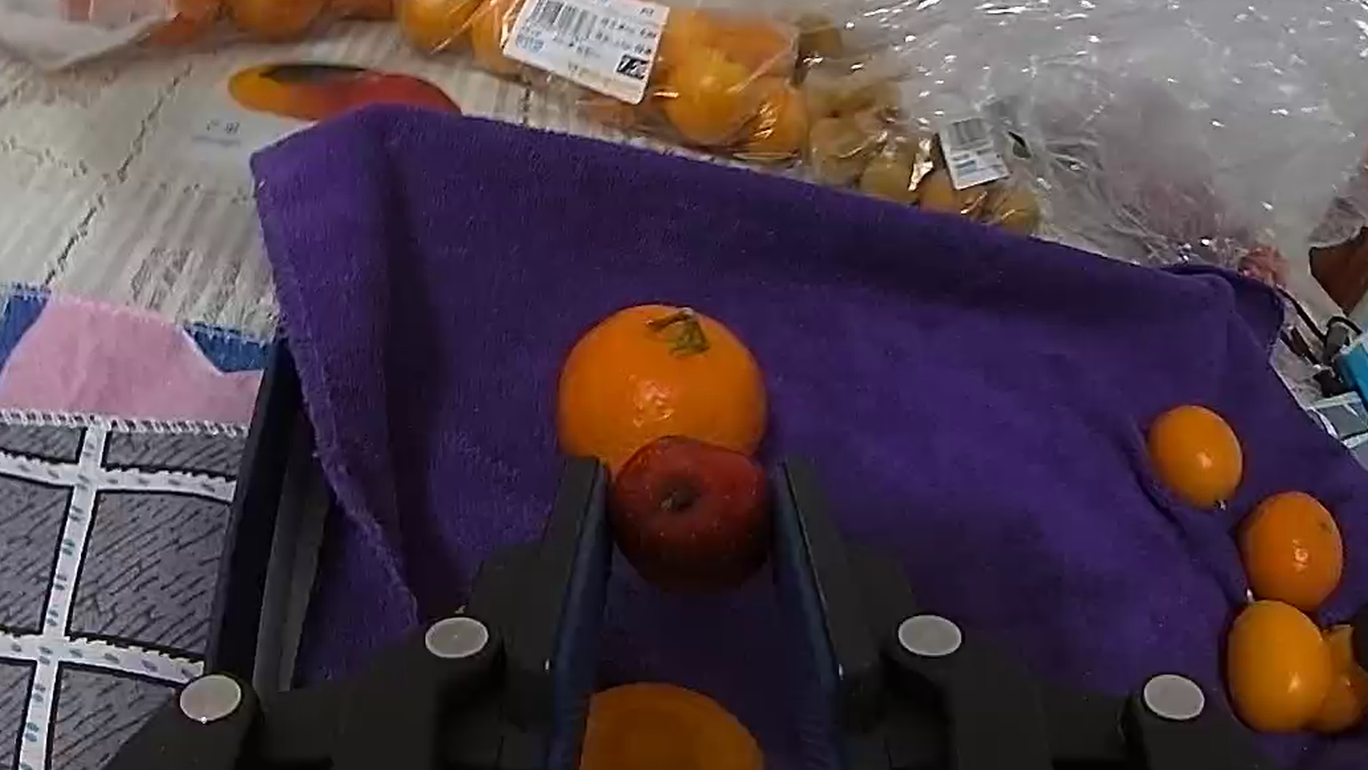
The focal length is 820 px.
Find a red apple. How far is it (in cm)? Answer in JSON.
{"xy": [689, 517], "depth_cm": 10.7}
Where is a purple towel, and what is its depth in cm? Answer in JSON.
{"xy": [969, 386], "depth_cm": 23.9}
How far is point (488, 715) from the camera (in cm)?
7.0
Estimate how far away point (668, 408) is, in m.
0.152
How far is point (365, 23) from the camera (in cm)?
29.9
